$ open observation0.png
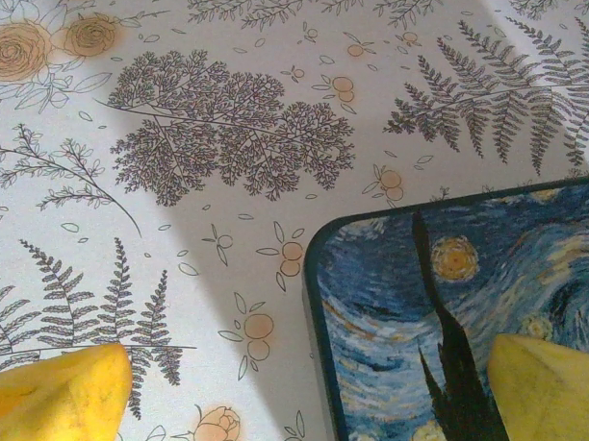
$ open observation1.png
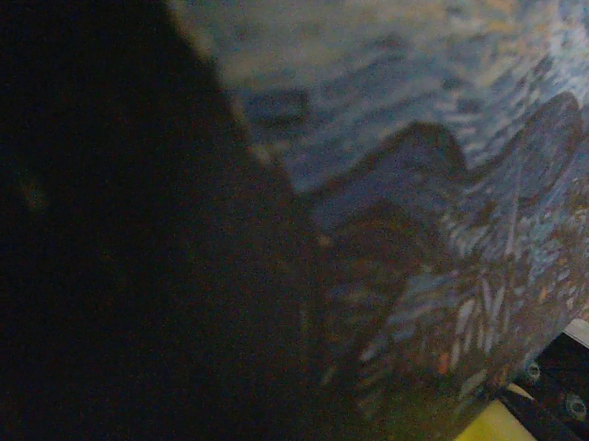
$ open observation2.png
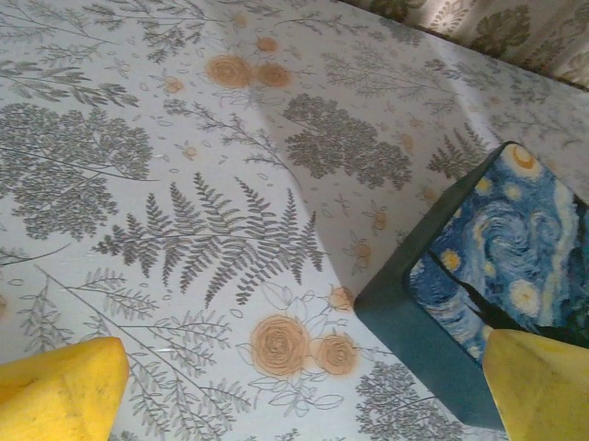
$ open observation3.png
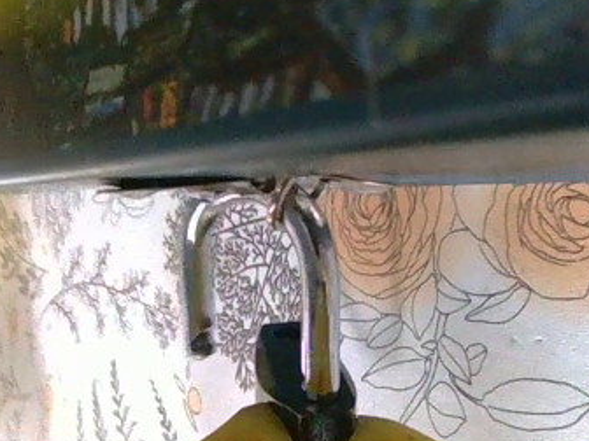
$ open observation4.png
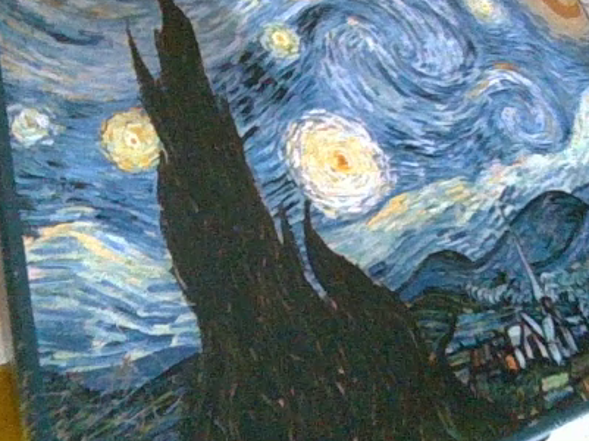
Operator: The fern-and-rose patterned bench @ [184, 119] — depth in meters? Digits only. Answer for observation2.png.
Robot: 0.291
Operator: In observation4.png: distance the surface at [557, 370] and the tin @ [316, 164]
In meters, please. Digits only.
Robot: 0.065
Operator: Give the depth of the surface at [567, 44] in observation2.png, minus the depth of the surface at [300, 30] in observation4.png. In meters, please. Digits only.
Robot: 0.318
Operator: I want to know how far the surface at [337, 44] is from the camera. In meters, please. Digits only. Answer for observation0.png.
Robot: 0.212
